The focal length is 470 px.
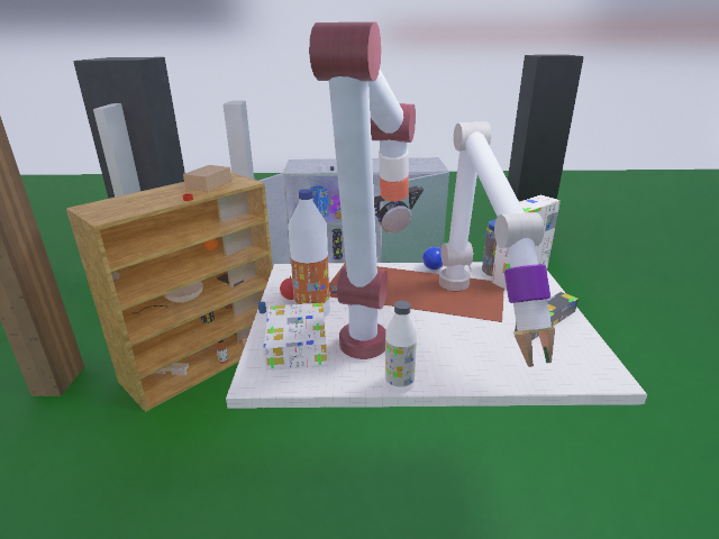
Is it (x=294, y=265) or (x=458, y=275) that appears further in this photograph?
(x=458, y=275)

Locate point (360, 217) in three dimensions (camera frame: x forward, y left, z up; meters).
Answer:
(0.844, -0.001, 0.094)

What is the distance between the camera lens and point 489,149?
1.015 meters

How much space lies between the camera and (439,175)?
8.009 feet

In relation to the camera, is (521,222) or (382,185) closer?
(521,222)

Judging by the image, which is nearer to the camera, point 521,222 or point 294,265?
point 521,222

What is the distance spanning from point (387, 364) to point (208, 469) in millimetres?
1261

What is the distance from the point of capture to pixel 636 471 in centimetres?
179.5

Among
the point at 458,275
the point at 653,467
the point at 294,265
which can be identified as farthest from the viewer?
the point at 653,467

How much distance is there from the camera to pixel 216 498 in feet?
5.588

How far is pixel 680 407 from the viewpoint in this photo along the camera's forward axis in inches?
82.64

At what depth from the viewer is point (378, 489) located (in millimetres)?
1732

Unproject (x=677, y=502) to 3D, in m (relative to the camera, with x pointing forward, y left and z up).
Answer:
(1.674, -1.134, -0.830)

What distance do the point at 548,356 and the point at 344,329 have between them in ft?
1.387

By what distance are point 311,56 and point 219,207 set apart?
1602mm

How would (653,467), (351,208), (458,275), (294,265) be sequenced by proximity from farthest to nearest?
(653,467) → (458,275) → (294,265) → (351,208)

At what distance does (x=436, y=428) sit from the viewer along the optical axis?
6.548 ft

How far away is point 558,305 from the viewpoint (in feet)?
3.677

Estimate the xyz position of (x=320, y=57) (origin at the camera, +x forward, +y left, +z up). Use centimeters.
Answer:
(68.1, 5.6, 30.6)

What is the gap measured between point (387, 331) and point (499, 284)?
53.2cm

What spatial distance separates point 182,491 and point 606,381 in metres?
1.512

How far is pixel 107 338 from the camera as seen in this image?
2.134 meters

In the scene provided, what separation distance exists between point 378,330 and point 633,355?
1.986 metres
